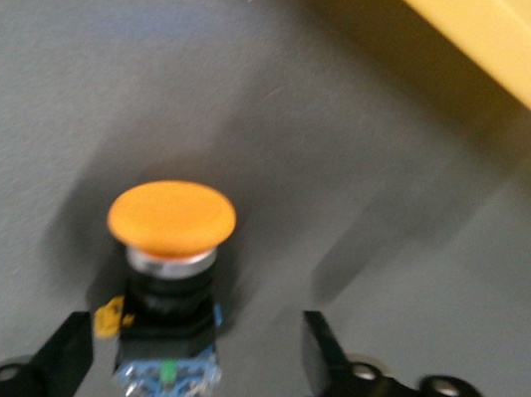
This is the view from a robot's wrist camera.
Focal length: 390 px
Q: With the gripper opened to 4 inches, will the yellow-capped button at pixel (170, 219) fit between the fingers? Answer yes or no.
A: Yes.
